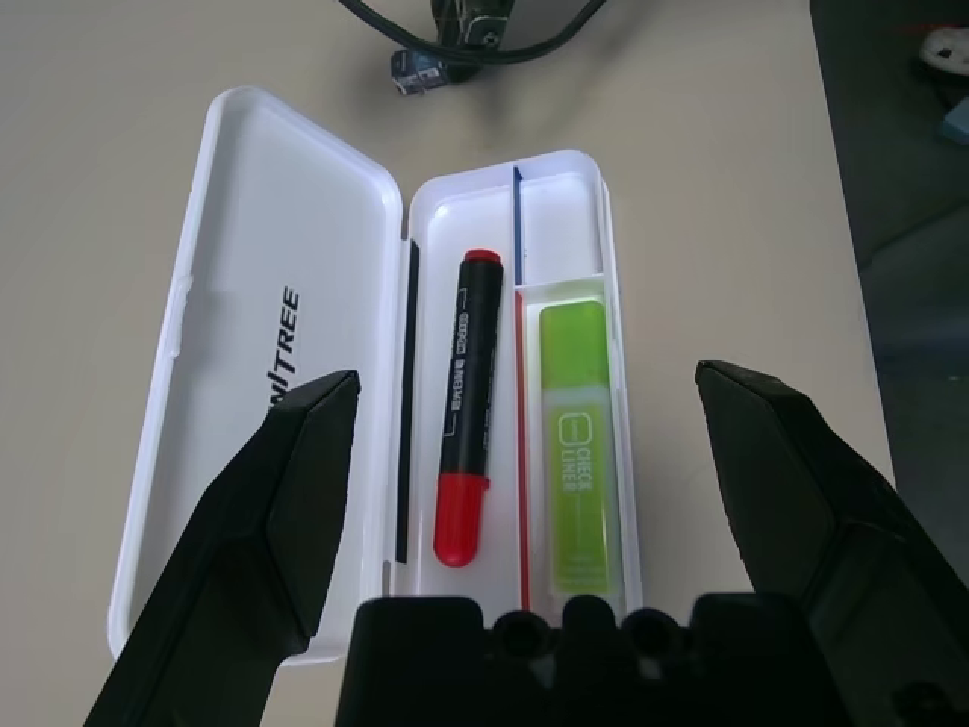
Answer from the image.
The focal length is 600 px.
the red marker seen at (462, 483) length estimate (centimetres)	12.6
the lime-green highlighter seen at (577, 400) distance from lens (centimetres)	23.3
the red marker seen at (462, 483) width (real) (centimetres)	1.7
